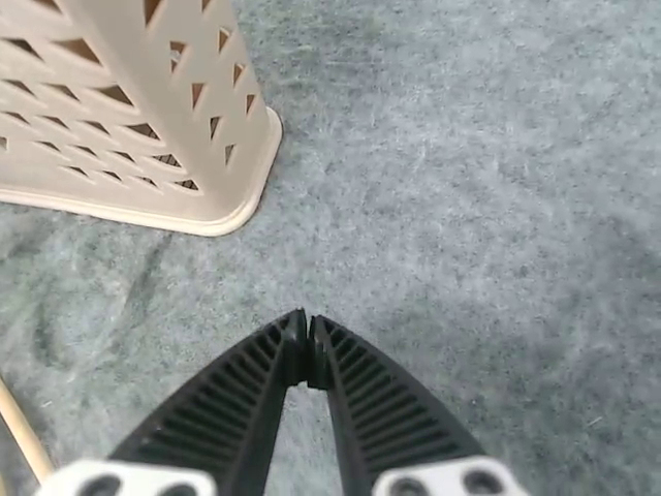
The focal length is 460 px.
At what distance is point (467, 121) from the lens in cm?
21.2

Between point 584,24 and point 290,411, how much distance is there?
226 mm

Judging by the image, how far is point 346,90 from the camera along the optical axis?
0.754ft

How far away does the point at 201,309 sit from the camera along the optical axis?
190 mm

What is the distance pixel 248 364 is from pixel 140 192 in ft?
0.368

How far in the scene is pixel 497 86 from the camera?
0.219 m

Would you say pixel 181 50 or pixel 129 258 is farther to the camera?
pixel 129 258

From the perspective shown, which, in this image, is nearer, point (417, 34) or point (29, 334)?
point (29, 334)

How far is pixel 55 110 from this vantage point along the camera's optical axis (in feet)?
0.482

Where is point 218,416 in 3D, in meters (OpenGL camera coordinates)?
(-0.023, -0.032, -0.089)

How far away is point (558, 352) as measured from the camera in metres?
0.165

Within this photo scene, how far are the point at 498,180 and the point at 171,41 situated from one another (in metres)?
0.135

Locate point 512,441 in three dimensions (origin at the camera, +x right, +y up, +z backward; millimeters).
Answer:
(57, -63, -154)

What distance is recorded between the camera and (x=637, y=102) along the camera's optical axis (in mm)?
205

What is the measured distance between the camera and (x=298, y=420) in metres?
0.166

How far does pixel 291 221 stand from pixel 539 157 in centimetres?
10.9

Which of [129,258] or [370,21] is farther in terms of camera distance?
[370,21]

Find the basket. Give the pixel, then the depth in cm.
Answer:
(145, 114), 14.0 cm
